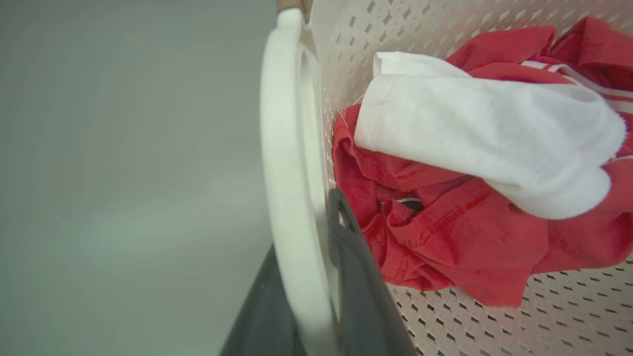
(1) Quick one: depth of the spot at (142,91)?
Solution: 0.350 m.
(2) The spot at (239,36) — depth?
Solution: 0.357 m.
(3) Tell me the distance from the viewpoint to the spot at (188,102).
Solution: 0.355 m.
